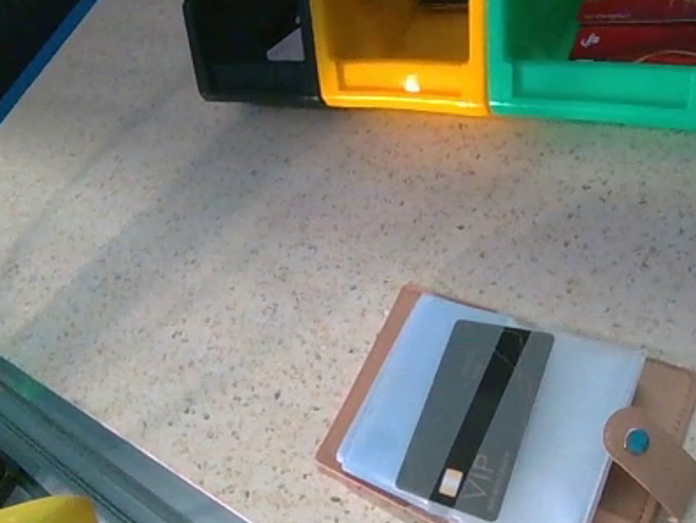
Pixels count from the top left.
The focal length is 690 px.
### The point at <44, 474> is how far from the camera? Answer in centimetres. No need to be exact. Answer in JSON.
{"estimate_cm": 45}

### Calculate the distance from the point at <653, 172> to the point at <612, 329>. Answer in centimetres. No need to be exact. Answer in JSON.
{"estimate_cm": 9}

### Let me check the distance from the point at <281, 406> to the point at <65, 325>. Answer in centimetres. No need to be exact. Answer in JSON.
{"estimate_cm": 21}

### The point at <398, 207> vs the point at <21, 162>, which is nearer the lens? Answer in JSON.
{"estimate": "point at <398, 207>"}

### depth from camera for the point at <281, 406>
Answer in centimetres. No need to be exact. Answer in JSON.
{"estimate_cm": 38}

